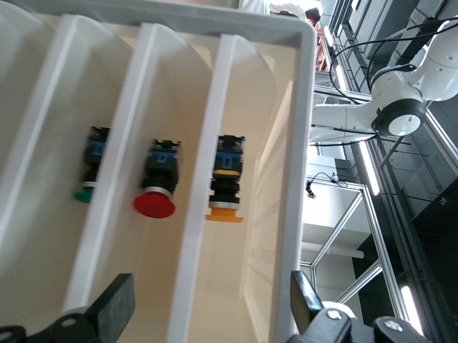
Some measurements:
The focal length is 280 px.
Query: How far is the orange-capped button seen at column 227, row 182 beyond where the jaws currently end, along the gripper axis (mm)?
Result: 86 mm
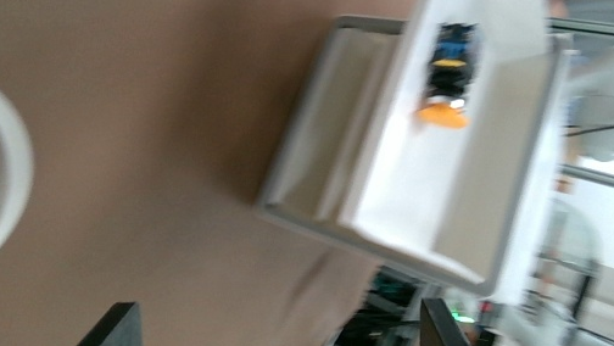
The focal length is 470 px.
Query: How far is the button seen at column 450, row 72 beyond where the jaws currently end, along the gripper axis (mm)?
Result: 231 mm
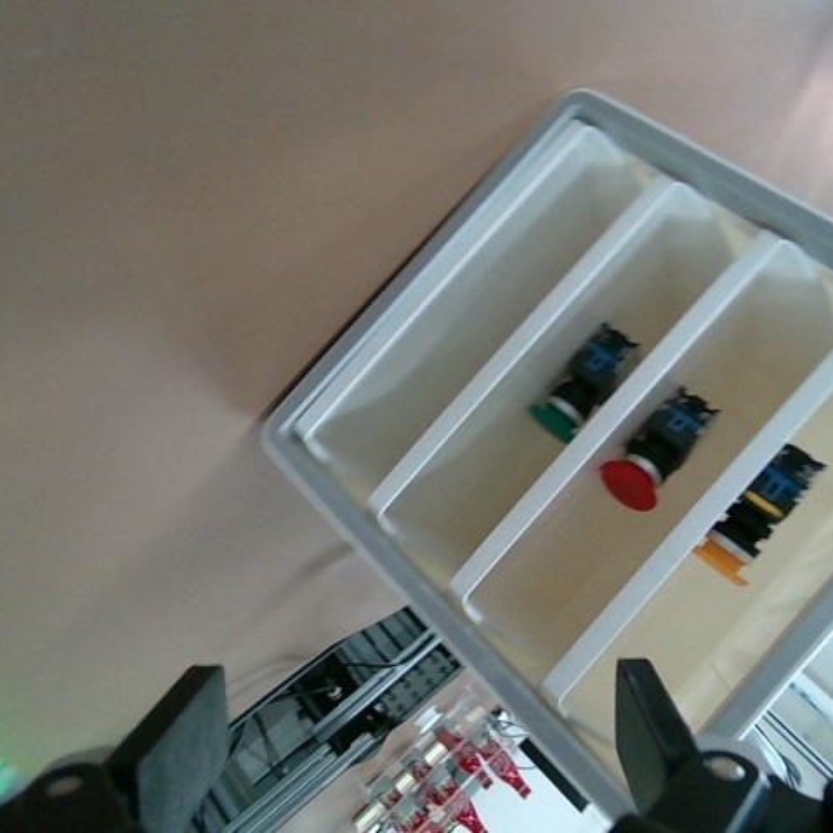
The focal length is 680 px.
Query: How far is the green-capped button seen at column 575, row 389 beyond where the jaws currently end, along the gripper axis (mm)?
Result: 274 mm
